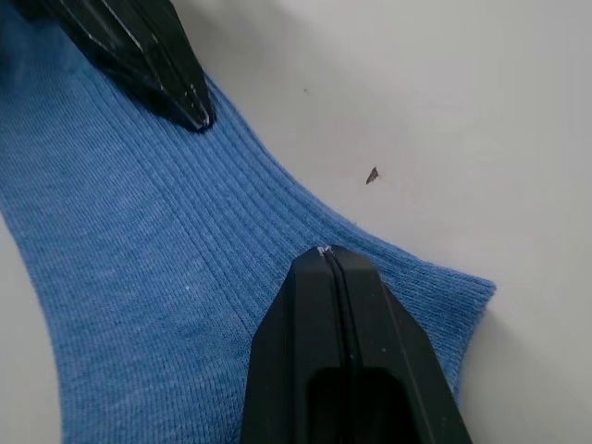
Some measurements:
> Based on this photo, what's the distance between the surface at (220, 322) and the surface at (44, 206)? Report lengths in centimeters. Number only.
6.9
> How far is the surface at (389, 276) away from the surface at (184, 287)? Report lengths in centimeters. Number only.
5.4
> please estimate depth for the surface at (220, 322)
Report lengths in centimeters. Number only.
9.1
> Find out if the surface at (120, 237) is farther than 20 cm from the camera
no
